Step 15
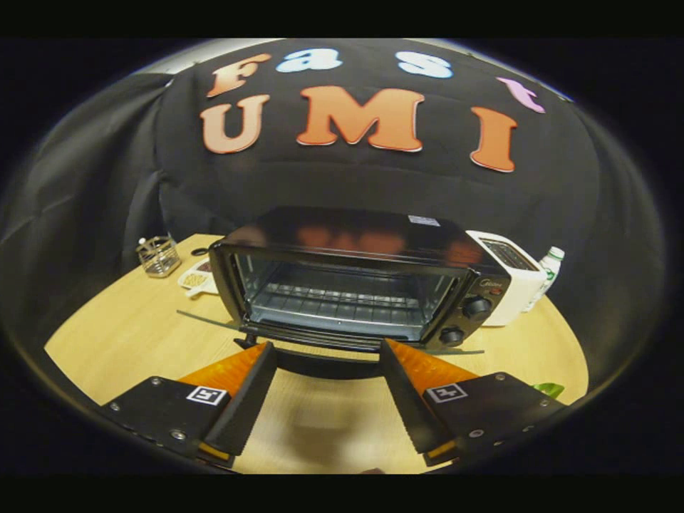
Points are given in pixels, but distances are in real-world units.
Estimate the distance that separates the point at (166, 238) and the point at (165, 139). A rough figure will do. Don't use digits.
fifty-nine centimetres
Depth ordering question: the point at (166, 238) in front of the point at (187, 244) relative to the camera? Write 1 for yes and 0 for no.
1
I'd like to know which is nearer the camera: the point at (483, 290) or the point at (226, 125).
the point at (483, 290)
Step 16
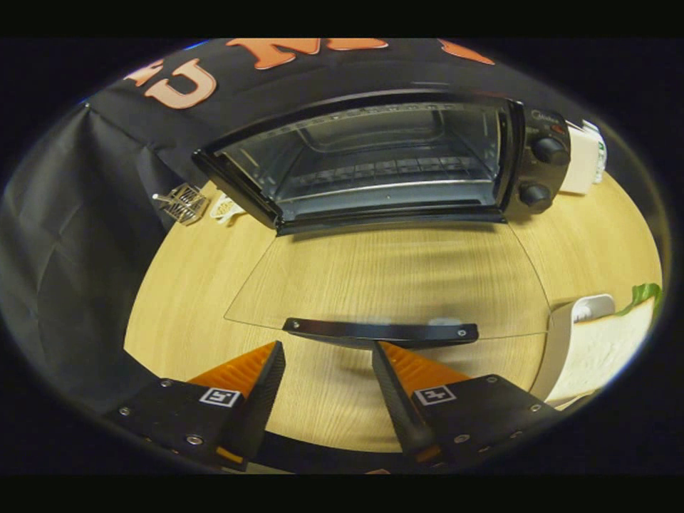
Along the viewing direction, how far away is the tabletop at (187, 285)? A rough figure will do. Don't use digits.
forty centimetres
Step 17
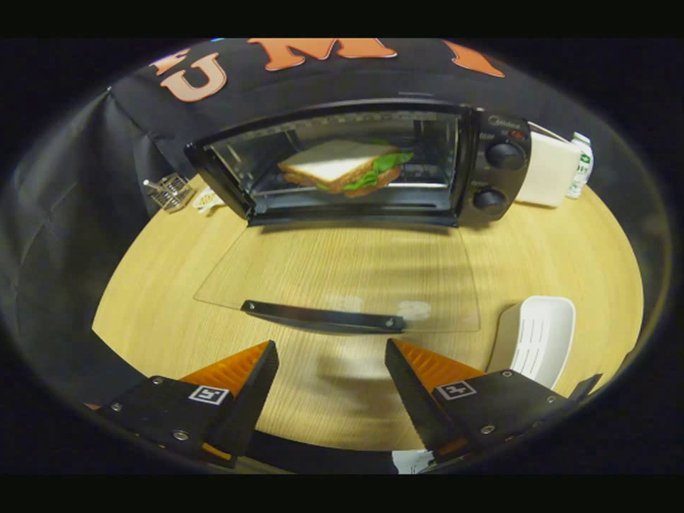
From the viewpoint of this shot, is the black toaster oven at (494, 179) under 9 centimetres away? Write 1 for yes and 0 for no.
0
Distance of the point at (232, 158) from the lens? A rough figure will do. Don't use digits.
twenty-eight centimetres
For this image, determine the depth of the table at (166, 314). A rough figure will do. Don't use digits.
thirty-two centimetres
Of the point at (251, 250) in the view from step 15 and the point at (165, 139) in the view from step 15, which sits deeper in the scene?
the point at (165, 139) in the view from step 15
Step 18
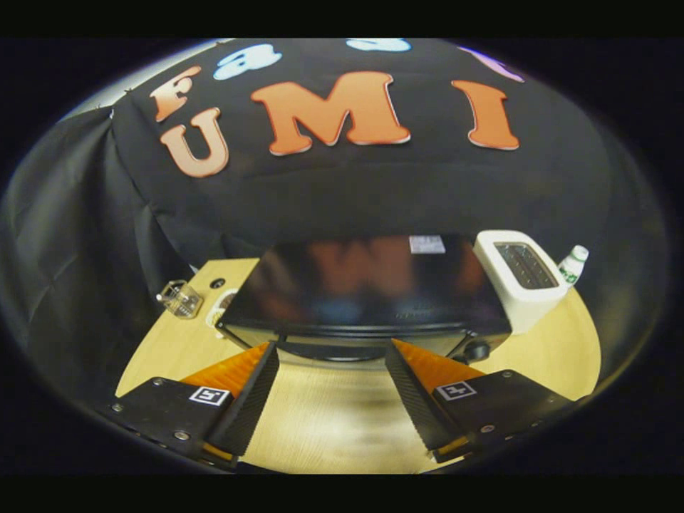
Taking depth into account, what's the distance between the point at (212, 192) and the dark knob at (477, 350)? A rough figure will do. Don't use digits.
ninety-two centimetres
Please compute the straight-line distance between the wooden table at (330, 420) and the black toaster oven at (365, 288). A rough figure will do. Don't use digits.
twenty-seven centimetres
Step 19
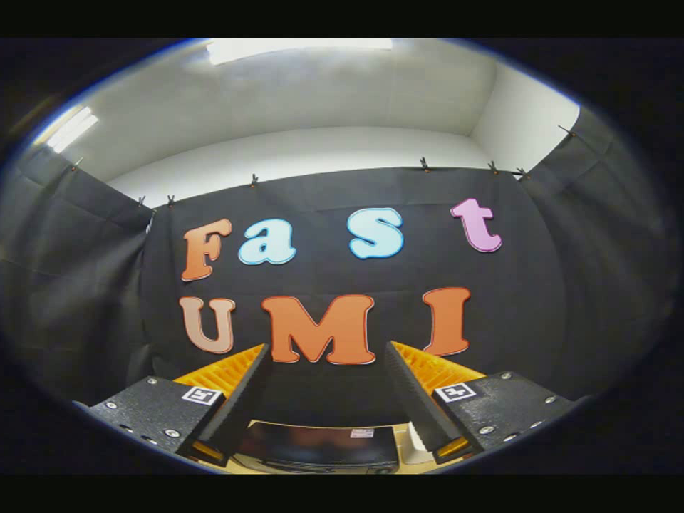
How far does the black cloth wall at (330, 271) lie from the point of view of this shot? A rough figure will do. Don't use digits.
eighty-one centimetres
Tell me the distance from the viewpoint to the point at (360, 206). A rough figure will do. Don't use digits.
eighty-nine centimetres
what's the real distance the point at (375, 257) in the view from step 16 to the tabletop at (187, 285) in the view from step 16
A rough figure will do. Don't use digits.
thirty-nine centimetres
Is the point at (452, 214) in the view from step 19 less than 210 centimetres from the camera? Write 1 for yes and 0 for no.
1
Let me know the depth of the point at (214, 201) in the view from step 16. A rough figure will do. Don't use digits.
fifty-nine centimetres
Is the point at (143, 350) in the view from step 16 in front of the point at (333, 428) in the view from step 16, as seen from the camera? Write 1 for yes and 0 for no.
0
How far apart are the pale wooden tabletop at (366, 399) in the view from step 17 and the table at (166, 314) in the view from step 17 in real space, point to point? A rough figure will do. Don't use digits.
thirty-six centimetres
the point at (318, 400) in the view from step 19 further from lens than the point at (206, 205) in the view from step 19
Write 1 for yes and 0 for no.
0
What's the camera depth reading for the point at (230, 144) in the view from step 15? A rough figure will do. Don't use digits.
sixty-nine centimetres
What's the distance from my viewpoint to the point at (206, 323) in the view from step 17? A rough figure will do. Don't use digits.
twenty-eight centimetres
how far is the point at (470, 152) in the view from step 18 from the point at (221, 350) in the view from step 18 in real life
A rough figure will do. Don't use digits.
eighty-eight centimetres
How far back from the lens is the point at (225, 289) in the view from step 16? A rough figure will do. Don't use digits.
thirty-five centimetres
